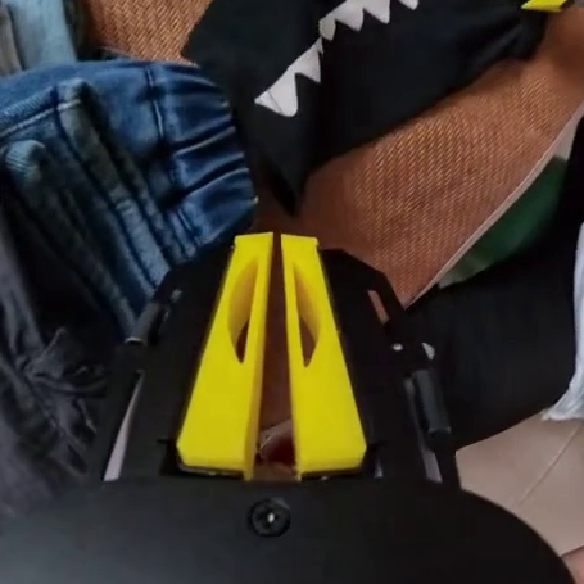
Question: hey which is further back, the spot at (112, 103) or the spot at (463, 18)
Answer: spot at (463, 18)

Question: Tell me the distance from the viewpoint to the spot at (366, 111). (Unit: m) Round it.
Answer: 0.35

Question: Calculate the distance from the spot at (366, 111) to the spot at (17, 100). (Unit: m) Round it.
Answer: 0.32

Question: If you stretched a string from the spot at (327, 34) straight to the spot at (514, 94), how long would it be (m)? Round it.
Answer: 0.25

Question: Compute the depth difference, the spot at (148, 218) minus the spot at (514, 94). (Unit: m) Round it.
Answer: -0.11

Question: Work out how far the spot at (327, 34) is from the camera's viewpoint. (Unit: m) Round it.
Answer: 0.31

